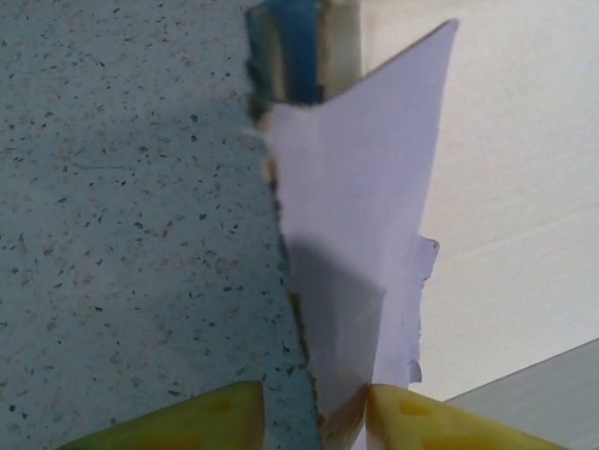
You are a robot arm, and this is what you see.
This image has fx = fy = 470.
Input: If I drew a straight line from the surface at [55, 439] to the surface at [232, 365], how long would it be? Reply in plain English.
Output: Going straight from the surface at [55, 439] to the surface at [232, 365] covers 6.1 cm.
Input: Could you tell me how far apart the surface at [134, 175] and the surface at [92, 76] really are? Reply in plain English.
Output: The 3D distance between the surface at [134, 175] and the surface at [92, 76] comes to 6.6 cm.
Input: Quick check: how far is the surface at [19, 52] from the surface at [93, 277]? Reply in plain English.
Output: Straight-line distance, the surface at [19, 52] to the surface at [93, 277]: 13.9 cm.
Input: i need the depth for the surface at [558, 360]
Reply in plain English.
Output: The surface at [558, 360] sits 15.7 cm from the camera.
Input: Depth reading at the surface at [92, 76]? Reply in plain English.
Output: The distance from the camera to the surface at [92, 76] is 23.0 cm.
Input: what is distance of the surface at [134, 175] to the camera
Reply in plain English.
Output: Measured from the camera, the surface at [134, 175] is 20.0 cm away.
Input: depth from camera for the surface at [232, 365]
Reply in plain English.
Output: The distance from the camera to the surface at [232, 365] comes out to 16.0 cm.
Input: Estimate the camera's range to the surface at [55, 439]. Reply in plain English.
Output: The surface at [55, 439] sits 15.0 cm from the camera.
